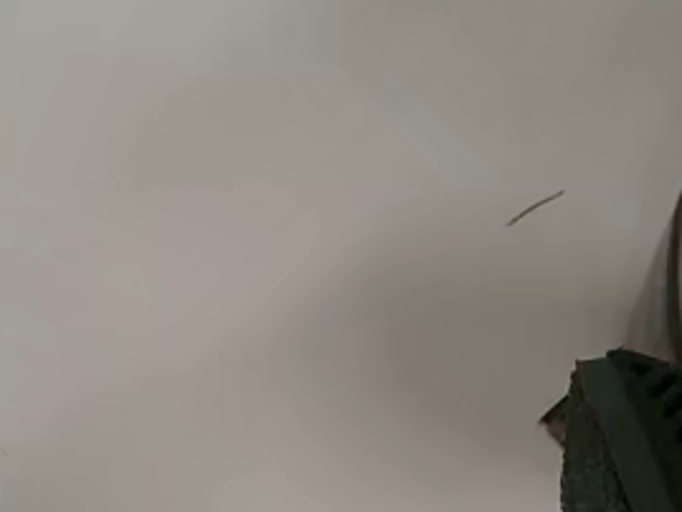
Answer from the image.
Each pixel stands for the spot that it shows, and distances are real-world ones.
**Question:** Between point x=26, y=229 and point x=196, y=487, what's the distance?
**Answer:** Roughly 11.7 cm

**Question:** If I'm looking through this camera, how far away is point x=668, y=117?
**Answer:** Roughly 35.2 cm

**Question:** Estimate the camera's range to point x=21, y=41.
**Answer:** Roughly 39.4 cm

